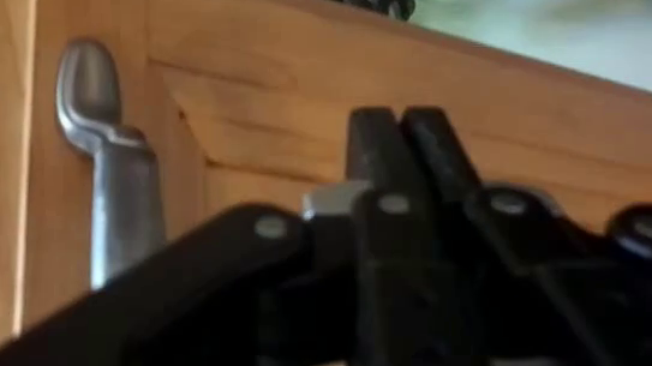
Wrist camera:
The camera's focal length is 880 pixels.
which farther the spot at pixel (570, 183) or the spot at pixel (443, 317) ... the spot at pixel (570, 183)
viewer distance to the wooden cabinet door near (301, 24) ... 244 millimetres
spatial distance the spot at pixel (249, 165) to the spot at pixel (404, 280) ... 124 millimetres
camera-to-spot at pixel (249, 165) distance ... 225 millimetres
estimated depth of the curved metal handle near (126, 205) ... 164 millimetres
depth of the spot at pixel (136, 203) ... 165 millimetres
